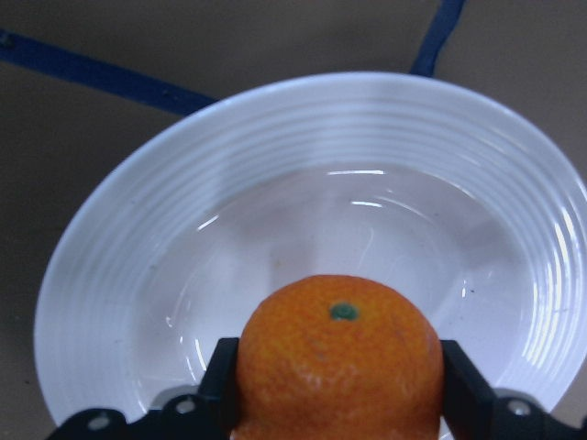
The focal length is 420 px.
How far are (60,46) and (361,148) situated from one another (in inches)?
4.09

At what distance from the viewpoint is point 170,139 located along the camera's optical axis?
119 millimetres

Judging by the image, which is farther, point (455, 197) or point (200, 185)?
point (455, 197)

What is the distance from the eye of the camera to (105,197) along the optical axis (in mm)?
122

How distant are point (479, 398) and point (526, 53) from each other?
0.124 meters

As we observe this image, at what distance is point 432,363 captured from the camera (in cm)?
12.6

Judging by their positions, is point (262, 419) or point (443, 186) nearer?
point (262, 419)

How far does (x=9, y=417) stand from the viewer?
20.1 cm

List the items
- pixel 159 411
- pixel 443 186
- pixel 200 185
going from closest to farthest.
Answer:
pixel 159 411 → pixel 200 185 → pixel 443 186

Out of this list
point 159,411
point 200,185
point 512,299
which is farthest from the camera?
point 512,299

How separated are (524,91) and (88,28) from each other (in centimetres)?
15.9

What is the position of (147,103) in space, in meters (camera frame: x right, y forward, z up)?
(-0.053, 0.149, 0.041)

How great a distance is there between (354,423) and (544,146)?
0.102 meters

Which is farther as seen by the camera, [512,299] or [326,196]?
[512,299]

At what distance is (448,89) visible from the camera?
4.81 inches

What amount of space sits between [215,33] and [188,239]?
71mm

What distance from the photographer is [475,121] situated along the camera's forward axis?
0.129 metres

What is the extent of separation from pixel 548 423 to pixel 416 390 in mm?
33

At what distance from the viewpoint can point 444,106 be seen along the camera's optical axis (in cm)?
12.6

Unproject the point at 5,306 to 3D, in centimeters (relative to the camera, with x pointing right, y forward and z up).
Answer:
(-12.2, 17.6, -3.6)

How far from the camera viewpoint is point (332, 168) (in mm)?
148

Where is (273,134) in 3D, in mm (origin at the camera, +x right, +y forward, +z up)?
(-7, 130, 26)

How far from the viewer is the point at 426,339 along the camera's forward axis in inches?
5.16
